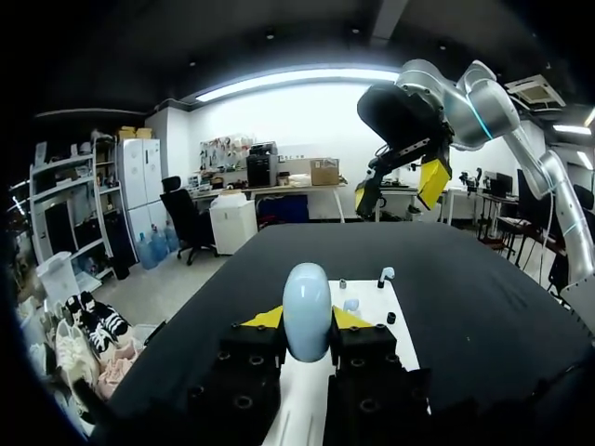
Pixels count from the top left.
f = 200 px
I'd like the distance from the camera to the closed case at [307, 310]. Report lengths in m. Just the number. 0.086
Along the viewing direction, how far away is pixel [306, 100] in m? Just the number. 2.631
0.64 meters — is pixel [217, 300] closer than that to the camera? yes
closer one? pixel [432, 281] / pixel [260, 105] pixel [432, 281]
Can you see whether pixel [429, 231] or pixel [363, 331] is farther from the camera? pixel [429, 231]
Give the 3D distance separating the closed case at [307, 310] and pixel [316, 296]. Report lengths in m. Just the number. 0.009
